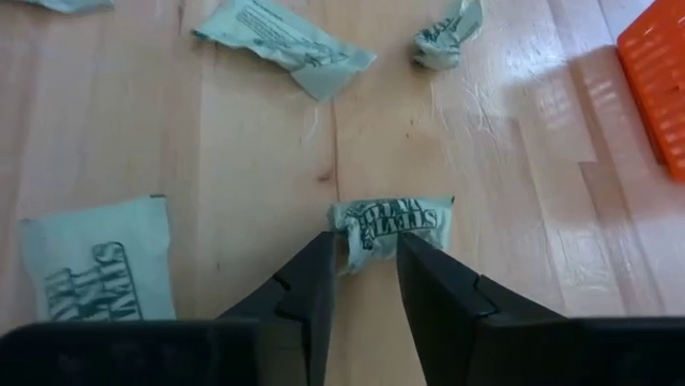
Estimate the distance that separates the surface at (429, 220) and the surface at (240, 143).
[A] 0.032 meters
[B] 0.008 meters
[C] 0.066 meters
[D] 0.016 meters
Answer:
C
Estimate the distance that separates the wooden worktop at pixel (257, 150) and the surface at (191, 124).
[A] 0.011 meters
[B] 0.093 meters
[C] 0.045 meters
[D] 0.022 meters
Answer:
D
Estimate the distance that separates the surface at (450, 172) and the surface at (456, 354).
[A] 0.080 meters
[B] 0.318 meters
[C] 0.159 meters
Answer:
A
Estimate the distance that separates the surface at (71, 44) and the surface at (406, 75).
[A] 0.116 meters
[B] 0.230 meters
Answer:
A
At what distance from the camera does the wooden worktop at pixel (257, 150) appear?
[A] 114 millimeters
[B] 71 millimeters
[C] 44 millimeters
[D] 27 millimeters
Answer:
A
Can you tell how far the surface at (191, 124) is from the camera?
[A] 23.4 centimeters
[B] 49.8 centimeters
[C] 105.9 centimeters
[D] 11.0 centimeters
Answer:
D
